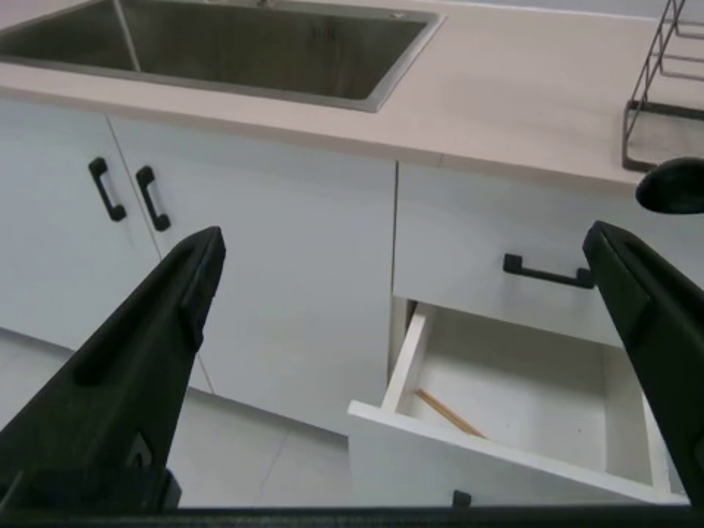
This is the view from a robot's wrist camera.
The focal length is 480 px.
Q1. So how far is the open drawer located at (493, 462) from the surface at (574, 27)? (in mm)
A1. 731 mm

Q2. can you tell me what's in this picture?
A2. it's a kitchen counter with a metal sink, white cabinets with black handles, and a lower drawer pulled open, seen between two dark gripper fingers.

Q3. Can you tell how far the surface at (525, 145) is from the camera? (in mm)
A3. 502 mm

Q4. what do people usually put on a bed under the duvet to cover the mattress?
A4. a fitted sheet

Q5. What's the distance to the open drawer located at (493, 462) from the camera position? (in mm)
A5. 505 mm

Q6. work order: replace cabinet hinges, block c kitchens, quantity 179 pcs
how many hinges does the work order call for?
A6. 179 pcs

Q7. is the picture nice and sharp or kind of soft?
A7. it's a bit soft and low in detail, but still easy to make out.

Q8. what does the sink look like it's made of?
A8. stainless steel

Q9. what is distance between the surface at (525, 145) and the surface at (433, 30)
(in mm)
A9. 405 mm

